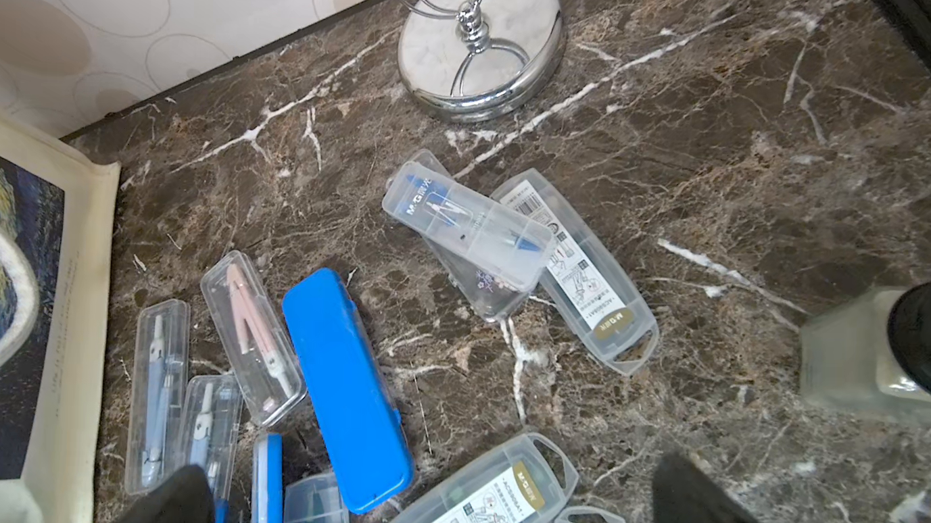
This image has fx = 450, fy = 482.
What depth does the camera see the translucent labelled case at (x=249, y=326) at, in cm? 36.5
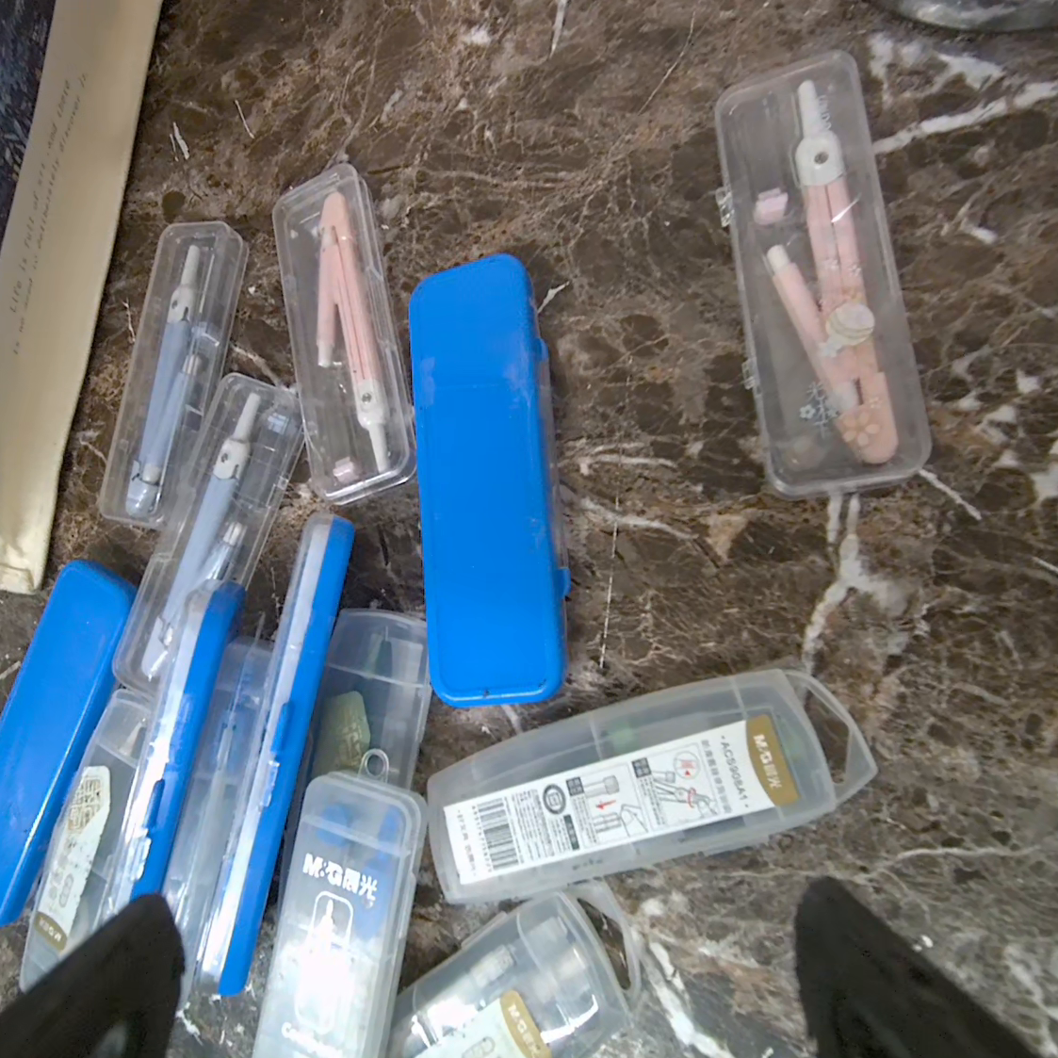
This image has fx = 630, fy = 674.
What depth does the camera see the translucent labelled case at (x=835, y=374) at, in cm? 19.8
